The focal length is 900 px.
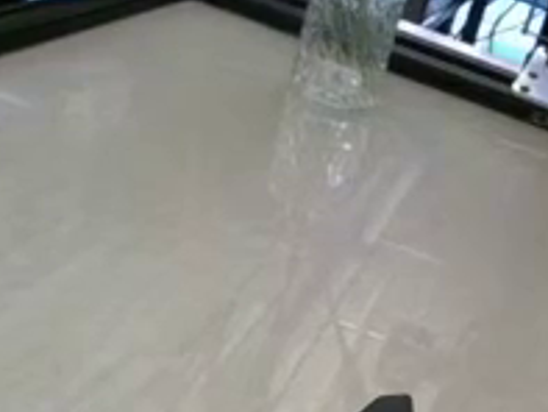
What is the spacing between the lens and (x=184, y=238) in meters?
0.431

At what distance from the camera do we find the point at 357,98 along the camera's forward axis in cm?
63.6

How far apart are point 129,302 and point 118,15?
0.359 m

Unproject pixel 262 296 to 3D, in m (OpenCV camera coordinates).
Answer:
(-0.003, 0.040, 0.400)

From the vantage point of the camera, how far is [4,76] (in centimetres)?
54.9

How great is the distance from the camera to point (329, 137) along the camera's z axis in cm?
57.9

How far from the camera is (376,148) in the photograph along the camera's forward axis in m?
0.579

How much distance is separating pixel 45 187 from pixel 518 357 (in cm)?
23.1

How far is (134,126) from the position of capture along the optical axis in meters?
0.527

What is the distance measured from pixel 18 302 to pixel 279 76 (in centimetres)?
33.7

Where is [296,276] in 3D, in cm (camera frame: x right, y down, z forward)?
(1.2, 3.3, 42.1)

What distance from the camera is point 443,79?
727 millimetres

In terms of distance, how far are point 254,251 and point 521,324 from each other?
5.21 inches

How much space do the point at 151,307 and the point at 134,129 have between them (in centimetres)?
17.4

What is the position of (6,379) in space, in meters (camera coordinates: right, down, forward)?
(-0.088, 0.059, 0.322)

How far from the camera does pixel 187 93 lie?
591mm

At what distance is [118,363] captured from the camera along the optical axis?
34.0cm
